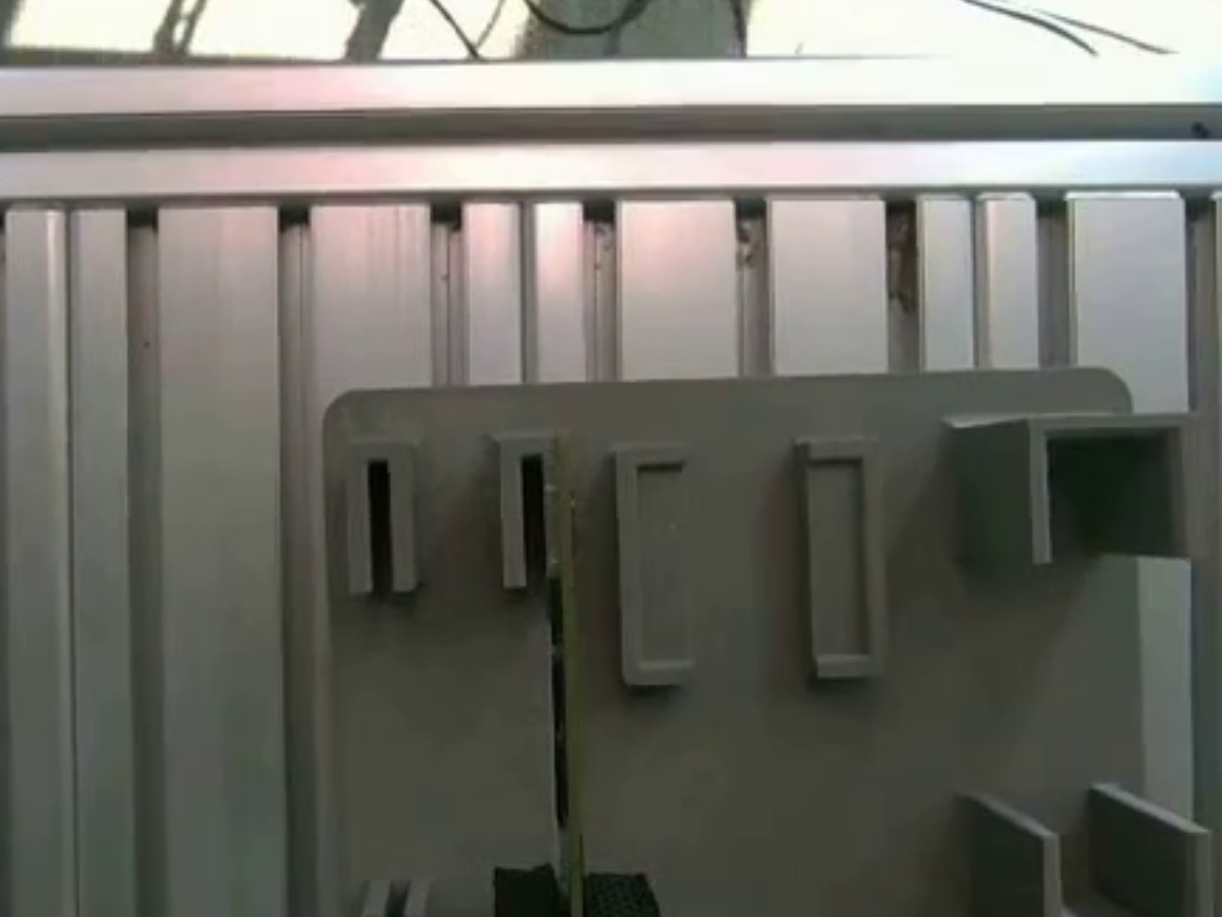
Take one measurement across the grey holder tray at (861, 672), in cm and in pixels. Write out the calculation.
Real size ≈ 21.1 cm
Edge pixels: (309, 714), (1138, 688)
Size in the image = √((1138 − 309)² + (714 − 688)²) = 829 px
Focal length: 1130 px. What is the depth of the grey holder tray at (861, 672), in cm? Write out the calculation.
Distance from the camera = focal length × real size ÷ size in the image = 1130 × 21.1 ÷ 829 = 28.8 cm
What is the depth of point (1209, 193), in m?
0.292
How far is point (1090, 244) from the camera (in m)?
0.291
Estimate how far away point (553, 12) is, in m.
1.129
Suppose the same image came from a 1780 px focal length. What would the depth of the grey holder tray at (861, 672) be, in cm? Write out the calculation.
Distance from the camera = focal length × real size ÷ size in the image = 1780 × 21.1 ÷ 829 = 45.3 cm
